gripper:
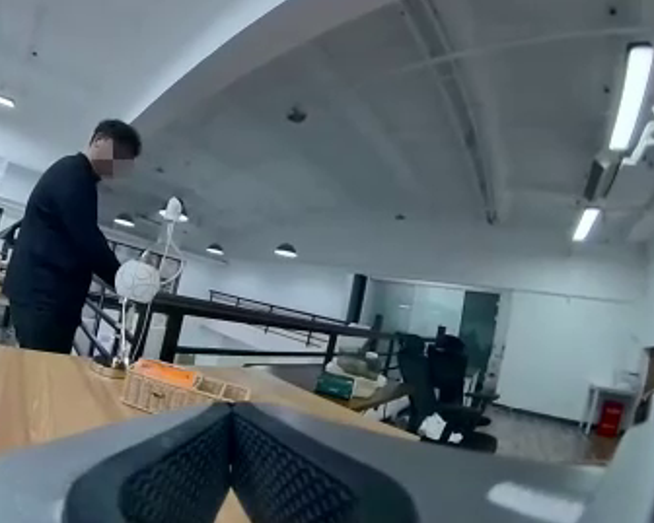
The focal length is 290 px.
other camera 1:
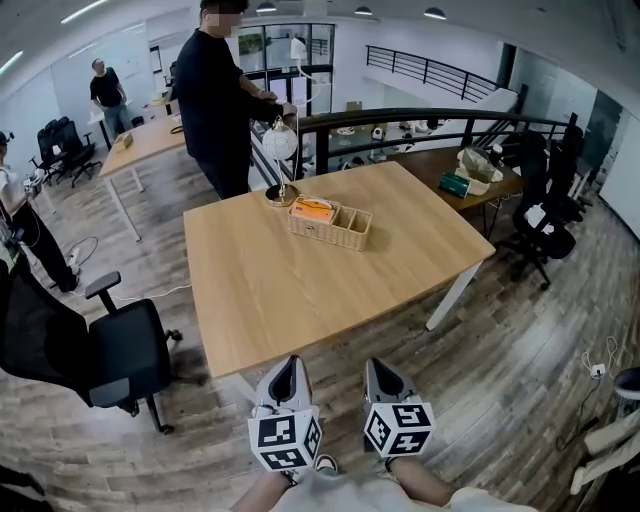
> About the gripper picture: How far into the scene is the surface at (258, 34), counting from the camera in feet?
3.4
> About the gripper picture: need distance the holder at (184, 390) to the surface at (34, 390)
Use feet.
1.2
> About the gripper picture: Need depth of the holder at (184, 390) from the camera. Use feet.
1.9
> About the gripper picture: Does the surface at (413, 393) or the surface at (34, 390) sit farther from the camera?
surface at (413, 393)
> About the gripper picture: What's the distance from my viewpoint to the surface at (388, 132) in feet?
12.5
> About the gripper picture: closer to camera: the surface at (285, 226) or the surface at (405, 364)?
surface at (405, 364)
